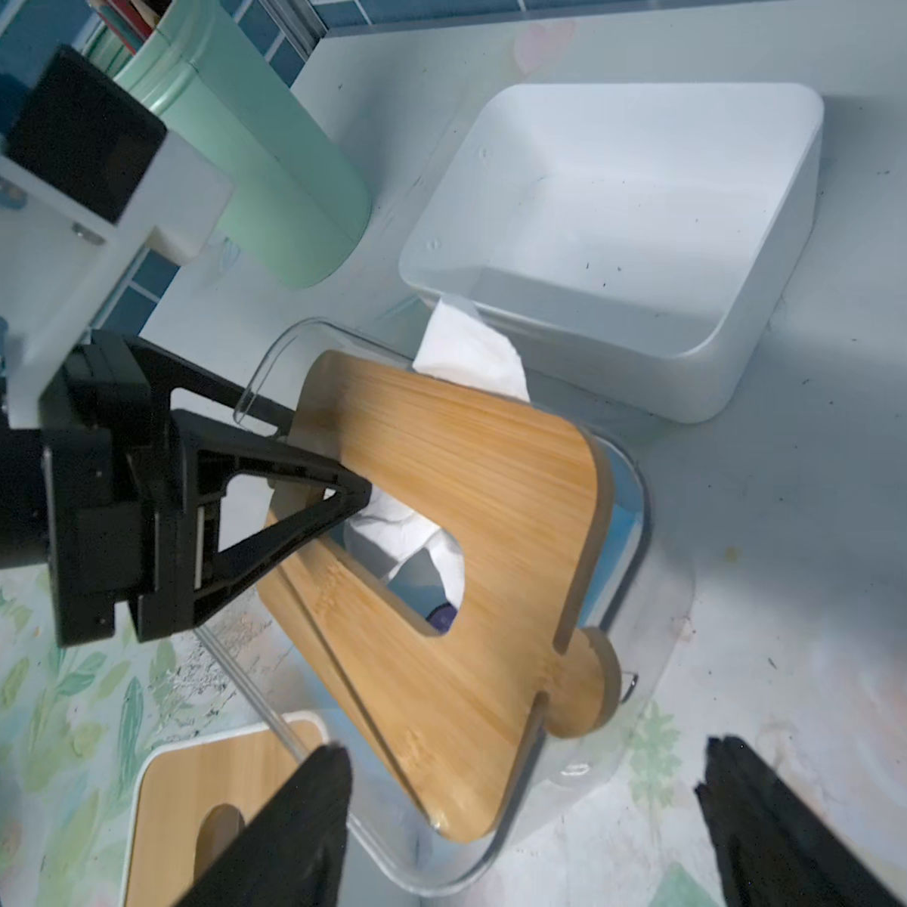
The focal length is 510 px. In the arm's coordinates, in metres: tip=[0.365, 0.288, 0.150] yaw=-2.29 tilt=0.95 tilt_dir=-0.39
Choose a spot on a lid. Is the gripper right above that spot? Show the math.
Lid: at (489, 550)
Going straight down, the gripper lands at: (569, 750)
Offset right in the image ≈ -0.020 m
Offset up in the image ≈ 0.046 m
Image right, in the arm's axes = (cos(yaw), sin(yaw)) = (cos(-2.29), sin(-2.29)) = (-0.659, -0.752)
Image up, in the arm's axes = (-sin(yaw), cos(yaw)) = (0.752, -0.659)
Move = offset right · image right + offset up · image up = -0.020 · (-0.659, -0.752) + 0.046 · (0.752, -0.659) = (0.048, -0.015) m
Target = tip + move = (0.365, 0.288) + (0.048, -0.015) = (0.413, 0.273) m
Length of the move = √(0.048² + (-0.015)²) = 0.050 m
Lined up (within 0.02 m)? 0.050 ≥ 0.02, so no
